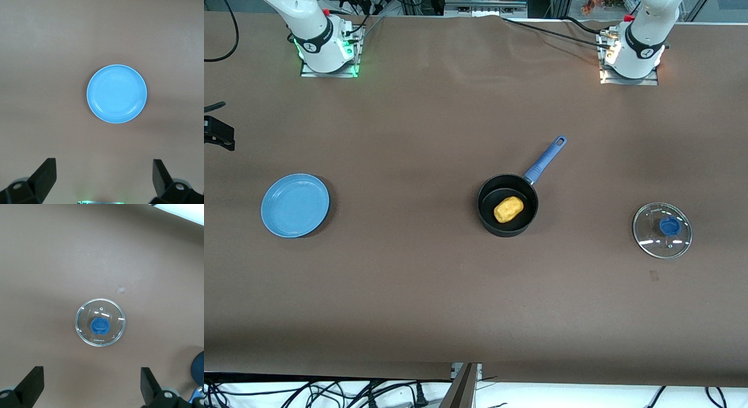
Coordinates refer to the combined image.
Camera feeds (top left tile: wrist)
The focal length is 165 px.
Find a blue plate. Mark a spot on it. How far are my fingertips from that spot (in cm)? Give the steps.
Where the fingertips would meet: pixel (106, 162), depth ≈ 16.4 cm
Blue plate: pixel (116, 93), depth ≈ 55.5 cm
Ahead = object depth - fingertip depth = 55.5 - 16.4 = 39.1 cm
Right of the fingertips ≈ 1.1 cm
Down from the fingertips ≈ -9.0 cm
Total distance = sqrt(ahead^2 + right^2 + down^2) = sqrt(39.1^2 + 1.1^2 + (-9.0)^2) = 40.1 cm
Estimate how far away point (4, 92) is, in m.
0.543
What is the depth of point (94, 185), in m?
0.653
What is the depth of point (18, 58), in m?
0.519
